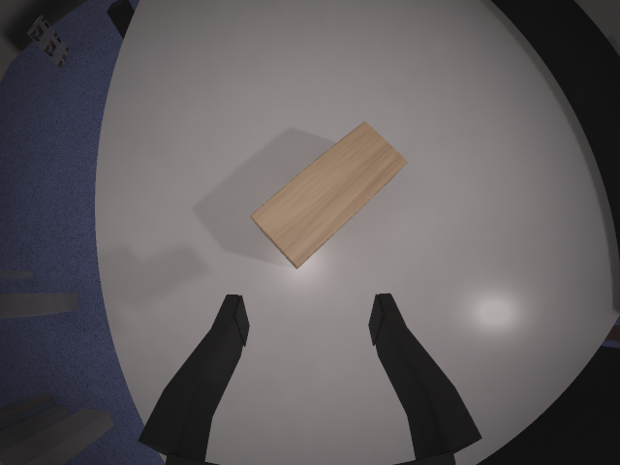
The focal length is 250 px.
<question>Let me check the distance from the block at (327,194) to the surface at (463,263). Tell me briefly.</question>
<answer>As the crow flies, the block at (327,194) to the surface at (463,263) is 6.6 in.</answer>
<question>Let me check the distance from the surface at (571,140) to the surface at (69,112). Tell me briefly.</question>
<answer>As the crow flies, the surface at (571,140) to the surface at (69,112) is 106.5 in.</answer>
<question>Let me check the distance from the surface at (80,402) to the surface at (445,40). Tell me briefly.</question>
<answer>As the crow flies, the surface at (80,402) to the surface at (445,40) is 89.9 in.</answer>
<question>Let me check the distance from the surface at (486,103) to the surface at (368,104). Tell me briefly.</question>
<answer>As the crow flies, the surface at (486,103) to the surface at (368,104) is 7.9 in.</answer>
